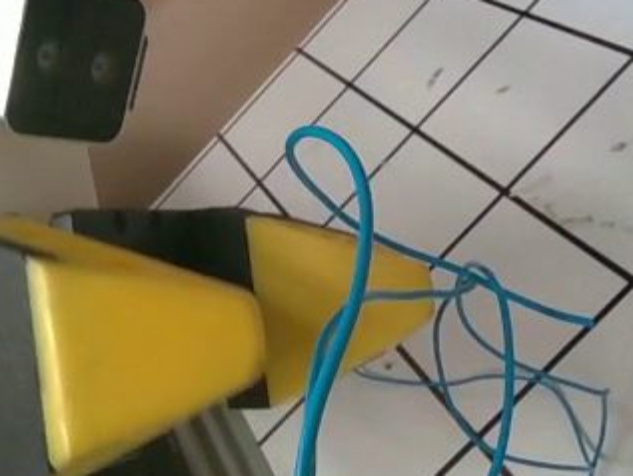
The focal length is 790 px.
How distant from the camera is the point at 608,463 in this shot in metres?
0.319

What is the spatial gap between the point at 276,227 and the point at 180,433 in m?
0.305

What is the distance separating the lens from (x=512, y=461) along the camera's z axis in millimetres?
346

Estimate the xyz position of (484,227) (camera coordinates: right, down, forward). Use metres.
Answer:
(0.091, -0.006, 0.432)

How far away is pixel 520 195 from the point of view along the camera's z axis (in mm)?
427

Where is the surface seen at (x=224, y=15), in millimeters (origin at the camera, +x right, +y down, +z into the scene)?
(-84, -203, 721)

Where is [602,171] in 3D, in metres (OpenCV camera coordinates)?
(0.143, -0.033, 0.402)

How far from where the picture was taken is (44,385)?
124 mm

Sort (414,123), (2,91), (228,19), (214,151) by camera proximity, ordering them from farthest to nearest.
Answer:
1. (228,19)
2. (214,151)
3. (414,123)
4. (2,91)

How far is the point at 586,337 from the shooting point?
0.357 metres

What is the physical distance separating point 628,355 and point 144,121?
0.518 meters

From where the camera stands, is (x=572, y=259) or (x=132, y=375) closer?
(x=132, y=375)

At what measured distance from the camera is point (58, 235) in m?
0.155

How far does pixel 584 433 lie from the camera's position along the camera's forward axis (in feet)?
1.090

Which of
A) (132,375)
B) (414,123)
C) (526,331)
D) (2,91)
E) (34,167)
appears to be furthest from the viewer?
(414,123)

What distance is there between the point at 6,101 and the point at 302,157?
0.402 meters

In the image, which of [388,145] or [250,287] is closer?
[250,287]

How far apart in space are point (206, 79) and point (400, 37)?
22.5 cm

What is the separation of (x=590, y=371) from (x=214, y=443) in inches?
9.11

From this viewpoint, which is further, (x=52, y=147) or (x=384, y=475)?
(x=384, y=475)

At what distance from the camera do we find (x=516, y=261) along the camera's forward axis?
405 mm

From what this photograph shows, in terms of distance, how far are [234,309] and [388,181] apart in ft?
1.247

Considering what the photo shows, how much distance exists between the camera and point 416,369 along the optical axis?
1.339 feet
